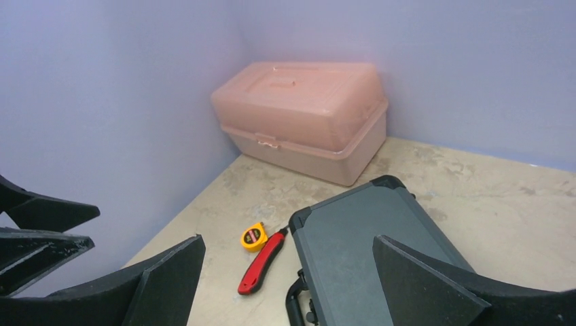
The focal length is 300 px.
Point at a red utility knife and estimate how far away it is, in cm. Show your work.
Position in the image: (253, 280)
Edge pixels: (244, 295), (279, 229)
Span in the image = √((279 - 244)² + (295 - 229)²) = 75 px
True span ≈ 14.8 cm
Distance = focal length × true span / span in the image = 300 × 14.8 / 75 = 59.2 cm
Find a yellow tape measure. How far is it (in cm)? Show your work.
Position in the image: (255, 238)
Edge pixels: (242, 246), (265, 232)
Span in the image = √((265 - 242)² + (246 - 232)²) = 27 px
True span ≈ 5.6 cm
Distance = focal length × true span / span in the image = 300 × 5.6 / 27 = 62.2 cm
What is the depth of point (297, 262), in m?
0.584
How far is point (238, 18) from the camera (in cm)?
82.3
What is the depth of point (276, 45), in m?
0.798
